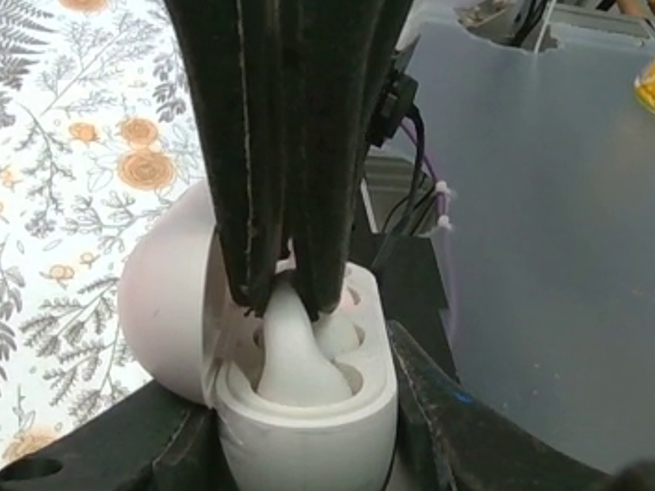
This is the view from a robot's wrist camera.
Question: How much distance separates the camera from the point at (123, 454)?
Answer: ~7.8cm.

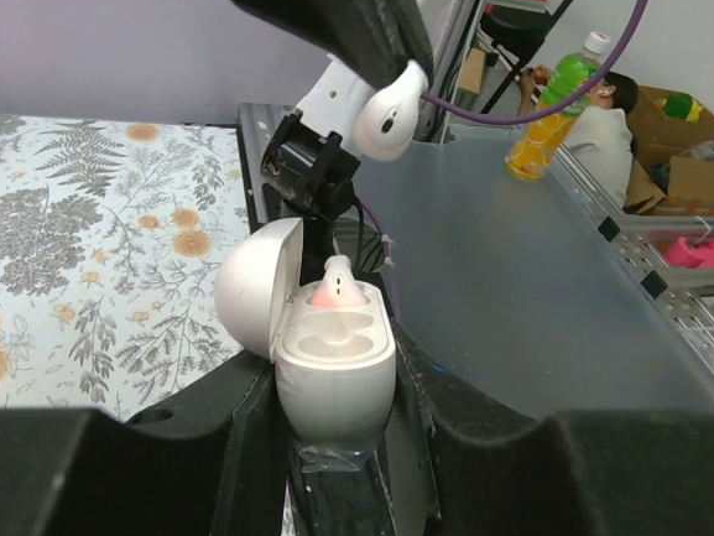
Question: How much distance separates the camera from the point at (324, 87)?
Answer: ~43.6cm.

